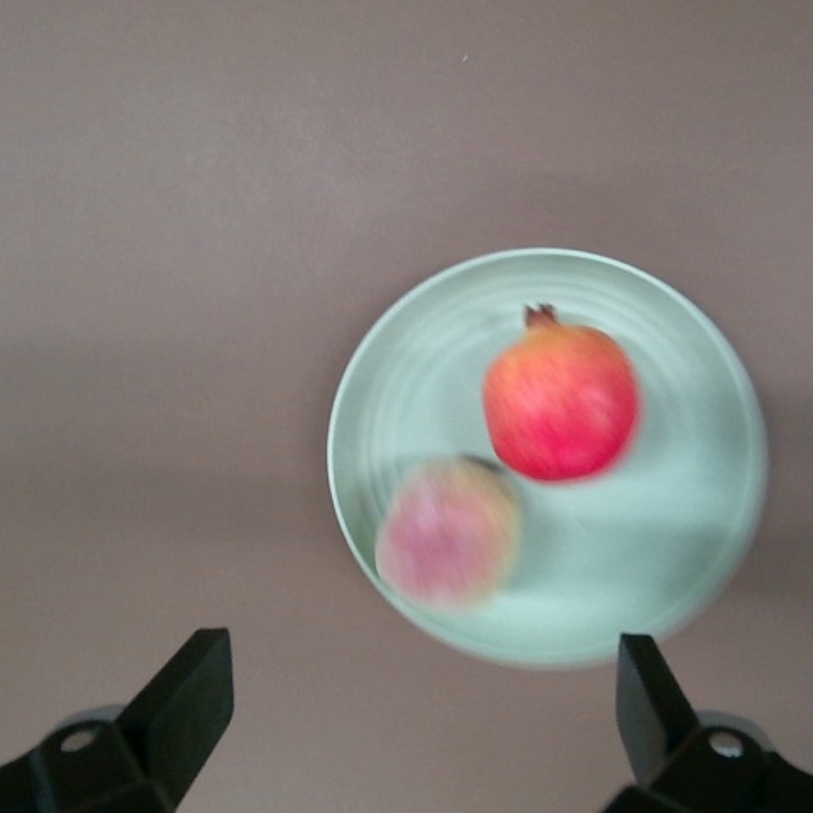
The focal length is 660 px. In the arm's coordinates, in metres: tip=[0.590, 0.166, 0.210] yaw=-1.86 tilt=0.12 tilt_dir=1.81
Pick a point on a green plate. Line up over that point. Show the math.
Green plate: pixel (629, 549)
Spot straight below the gripper: (488, 451)
Offset right in the picture: about 0.079 m
Offset up in the picture: about -0.057 m
Picture right, in the arm's axes = (cos(yaw), sin(yaw)) = (cos(-1.86), sin(-1.86)) = (-0.285, -0.958)
Picture up, in the arm's axes = (-sin(yaw), cos(yaw)) = (0.958, -0.285)
Move = offset right * picture right + offset up * picture up = 0.079 * (-0.285, -0.958) + (-0.057) * (0.958, -0.285) = (-0.077, -0.059) m
Target = tip + move = (0.590, 0.166) + (-0.077, -0.059) = (0.513, 0.107) m
Length of the move = sqrt((-0.077)^2 + (-0.059)^2) = 0.097 m
Lined up already (within 0.02 m)? 0.097 >= 0.02, so no
